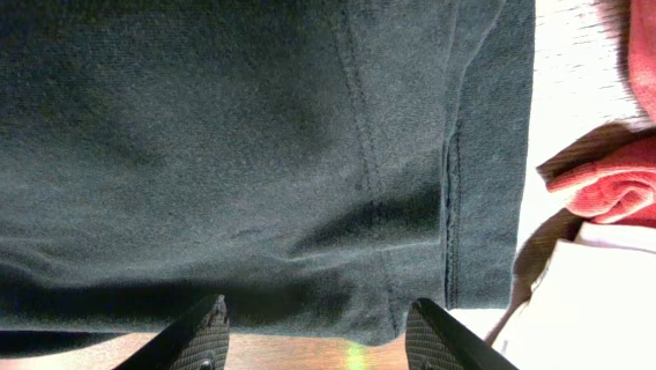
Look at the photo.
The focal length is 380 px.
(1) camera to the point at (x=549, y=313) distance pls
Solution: 16.7 cm
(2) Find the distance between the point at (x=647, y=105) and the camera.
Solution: 10.5 cm
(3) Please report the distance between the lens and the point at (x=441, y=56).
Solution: 9.4 cm
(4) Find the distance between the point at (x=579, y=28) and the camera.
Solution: 9.7 cm
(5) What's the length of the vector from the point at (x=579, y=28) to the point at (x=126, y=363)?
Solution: 12.5 cm
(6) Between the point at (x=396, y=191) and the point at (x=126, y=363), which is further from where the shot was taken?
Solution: the point at (x=396, y=191)
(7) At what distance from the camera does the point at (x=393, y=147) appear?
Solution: 11.1 cm
